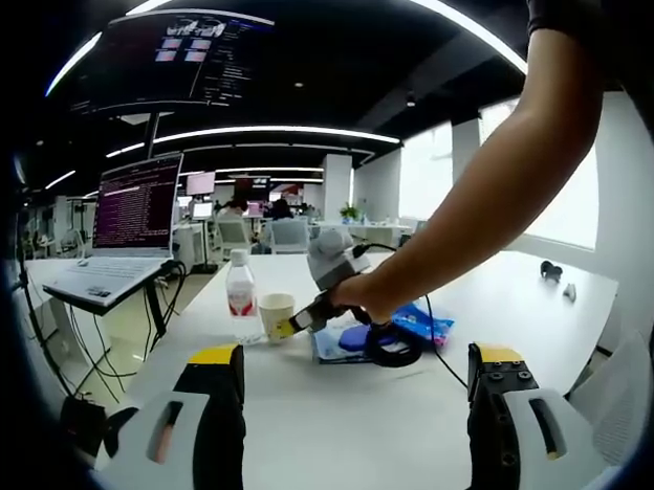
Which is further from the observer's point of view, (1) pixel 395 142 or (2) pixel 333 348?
(1) pixel 395 142

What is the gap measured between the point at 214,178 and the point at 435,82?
3448mm

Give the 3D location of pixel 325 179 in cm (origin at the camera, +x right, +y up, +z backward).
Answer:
(-6.1, 177.5, -585.0)

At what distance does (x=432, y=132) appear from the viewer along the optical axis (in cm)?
353.7

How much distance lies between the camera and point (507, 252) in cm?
141.7

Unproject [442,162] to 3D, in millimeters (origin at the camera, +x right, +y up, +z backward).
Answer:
(2015, 1492, -3358)

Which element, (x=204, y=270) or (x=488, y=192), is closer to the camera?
(x=488, y=192)

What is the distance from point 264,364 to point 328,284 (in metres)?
0.181

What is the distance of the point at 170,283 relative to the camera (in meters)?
2.612

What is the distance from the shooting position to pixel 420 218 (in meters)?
4.098

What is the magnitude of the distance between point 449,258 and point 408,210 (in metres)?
4.670

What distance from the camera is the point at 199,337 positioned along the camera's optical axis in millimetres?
374

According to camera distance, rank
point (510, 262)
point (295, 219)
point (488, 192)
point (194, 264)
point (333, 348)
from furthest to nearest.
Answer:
point (194, 264) > point (295, 219) > point (510, 262) > point (333, 348) > point (488, 192)

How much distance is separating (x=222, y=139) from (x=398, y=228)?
4573mm

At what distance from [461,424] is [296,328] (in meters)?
0.289

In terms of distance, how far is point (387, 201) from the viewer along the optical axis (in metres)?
5.338

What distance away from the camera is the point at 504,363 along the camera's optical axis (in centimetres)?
6.7

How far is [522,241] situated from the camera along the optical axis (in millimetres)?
1857

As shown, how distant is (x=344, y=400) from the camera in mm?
249

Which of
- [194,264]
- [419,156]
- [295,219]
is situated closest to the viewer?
[295,219]

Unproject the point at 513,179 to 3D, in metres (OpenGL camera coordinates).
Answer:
(0.156, 0.059, -0.134)

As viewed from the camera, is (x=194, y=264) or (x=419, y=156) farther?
(x=419, y=156)

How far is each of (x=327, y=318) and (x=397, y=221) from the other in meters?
3.896
